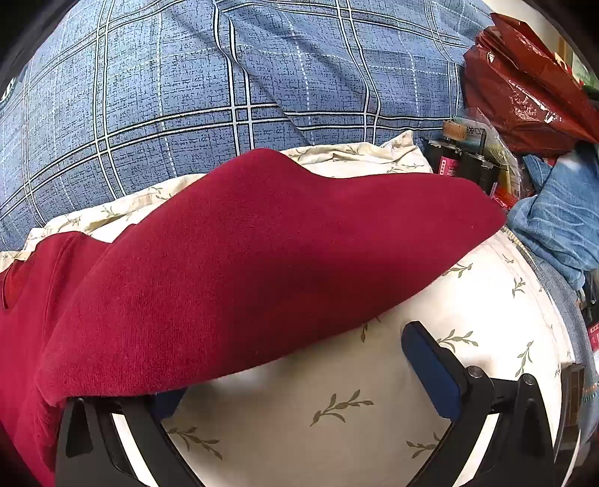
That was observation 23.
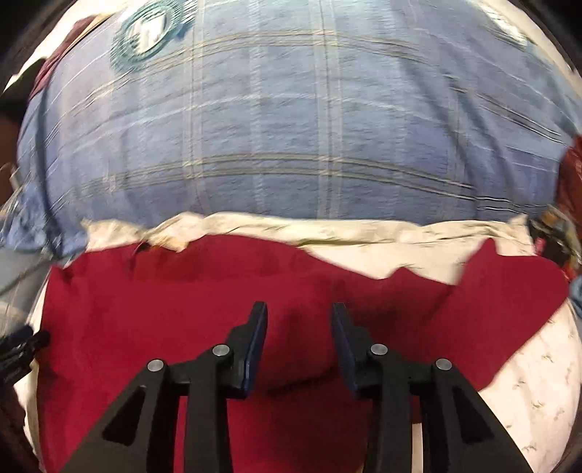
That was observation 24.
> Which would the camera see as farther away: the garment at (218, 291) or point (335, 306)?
The garment at (218, 291)
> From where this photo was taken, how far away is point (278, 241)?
0.234 m
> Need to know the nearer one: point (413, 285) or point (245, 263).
Point (413, 285)
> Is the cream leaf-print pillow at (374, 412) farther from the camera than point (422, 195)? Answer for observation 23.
No
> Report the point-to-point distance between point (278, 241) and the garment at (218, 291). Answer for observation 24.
0.082 m
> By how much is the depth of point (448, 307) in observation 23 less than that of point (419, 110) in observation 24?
0.073 m
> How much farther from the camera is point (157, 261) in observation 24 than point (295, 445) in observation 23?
0.145 m
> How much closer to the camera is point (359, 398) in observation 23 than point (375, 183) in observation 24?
0.151 m
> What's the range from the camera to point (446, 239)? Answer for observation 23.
0.133 m
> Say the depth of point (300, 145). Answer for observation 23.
0.220 m
